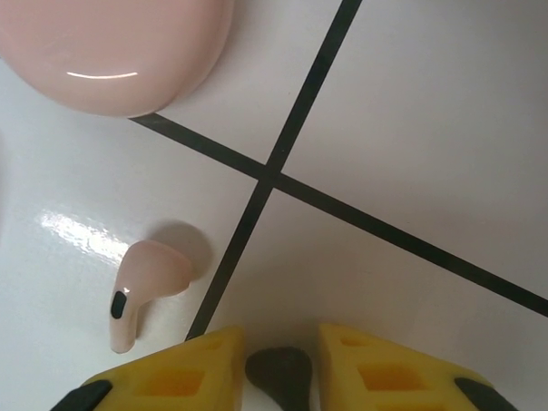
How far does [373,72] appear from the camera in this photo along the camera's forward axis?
0.266ft

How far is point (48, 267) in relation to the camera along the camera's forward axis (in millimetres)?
93

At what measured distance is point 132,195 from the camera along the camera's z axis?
0.088m

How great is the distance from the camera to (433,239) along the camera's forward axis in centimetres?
8.7

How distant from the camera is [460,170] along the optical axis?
84mm

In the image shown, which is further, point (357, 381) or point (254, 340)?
point (254, 340)

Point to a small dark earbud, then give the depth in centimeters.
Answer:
(278,375), 9.0 centimeters

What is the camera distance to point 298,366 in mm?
91

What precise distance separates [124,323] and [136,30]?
64 mm

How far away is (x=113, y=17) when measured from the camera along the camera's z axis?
66 millimetres

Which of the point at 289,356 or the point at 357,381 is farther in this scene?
the point at 289,356

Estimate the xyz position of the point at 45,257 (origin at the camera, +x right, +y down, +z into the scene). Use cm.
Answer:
(-5.9, 1.3, 9.2)

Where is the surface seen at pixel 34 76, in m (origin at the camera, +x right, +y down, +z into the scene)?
(-0.046, -0.025, 0.068)

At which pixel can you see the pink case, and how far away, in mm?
(110, 44), 66 mm

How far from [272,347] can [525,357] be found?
66mm

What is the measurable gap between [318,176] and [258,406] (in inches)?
2.56

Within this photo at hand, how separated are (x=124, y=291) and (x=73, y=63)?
0.157ft

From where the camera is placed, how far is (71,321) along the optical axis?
9.5 centimetres
